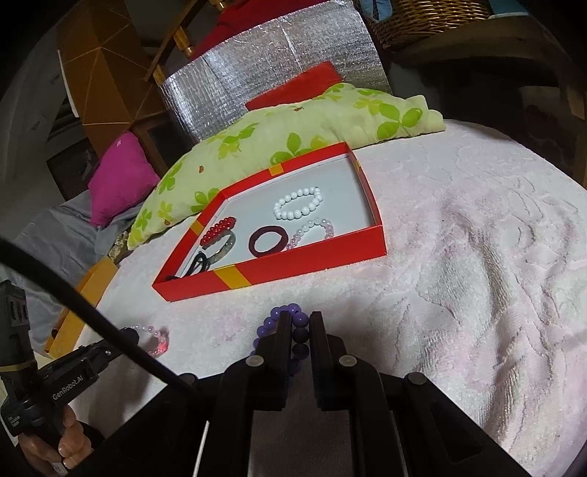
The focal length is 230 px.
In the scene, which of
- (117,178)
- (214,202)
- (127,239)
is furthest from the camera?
(117,178)

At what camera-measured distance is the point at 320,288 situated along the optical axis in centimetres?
17.4

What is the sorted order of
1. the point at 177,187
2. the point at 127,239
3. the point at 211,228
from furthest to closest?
the point at 127,239 → the point at 177,187 → the point at 211,228

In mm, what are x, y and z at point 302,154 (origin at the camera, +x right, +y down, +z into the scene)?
(10, -202, 407)

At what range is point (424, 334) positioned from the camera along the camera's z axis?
11.1cm

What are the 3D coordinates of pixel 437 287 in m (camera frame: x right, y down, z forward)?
(0.094, 0.020, 0.130)

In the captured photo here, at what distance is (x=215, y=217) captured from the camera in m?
0.39

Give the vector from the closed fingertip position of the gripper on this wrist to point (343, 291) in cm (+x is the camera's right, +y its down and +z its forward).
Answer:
(3.3, -1.1, 3.3)

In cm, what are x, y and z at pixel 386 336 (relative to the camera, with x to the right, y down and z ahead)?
(5.3, 4.7, 12.3)

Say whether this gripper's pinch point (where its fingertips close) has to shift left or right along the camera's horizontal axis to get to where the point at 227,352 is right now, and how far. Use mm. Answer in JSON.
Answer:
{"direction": "left", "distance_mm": 57}

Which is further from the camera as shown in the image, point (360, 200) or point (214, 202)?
point (214, 202)

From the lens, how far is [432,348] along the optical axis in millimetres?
101

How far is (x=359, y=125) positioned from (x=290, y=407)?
0.45 m

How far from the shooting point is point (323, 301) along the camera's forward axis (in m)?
0.16

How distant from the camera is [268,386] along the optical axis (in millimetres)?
71

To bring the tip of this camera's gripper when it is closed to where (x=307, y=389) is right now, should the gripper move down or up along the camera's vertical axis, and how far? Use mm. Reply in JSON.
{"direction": "down", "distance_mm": 42}

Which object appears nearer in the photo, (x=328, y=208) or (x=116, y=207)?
(x=328, y=208)

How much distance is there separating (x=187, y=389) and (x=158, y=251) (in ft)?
1.52

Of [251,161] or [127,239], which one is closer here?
[251,161]

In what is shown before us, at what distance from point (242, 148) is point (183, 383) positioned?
0.47 meters

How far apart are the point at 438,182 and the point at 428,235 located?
0.348 ft

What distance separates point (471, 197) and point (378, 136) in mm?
258

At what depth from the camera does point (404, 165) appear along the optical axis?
0.928 feet

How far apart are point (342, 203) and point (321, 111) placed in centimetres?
26.1

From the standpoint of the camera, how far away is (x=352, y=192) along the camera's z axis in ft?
0.86

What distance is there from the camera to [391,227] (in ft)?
0.65

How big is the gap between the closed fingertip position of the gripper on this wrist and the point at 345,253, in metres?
0.07
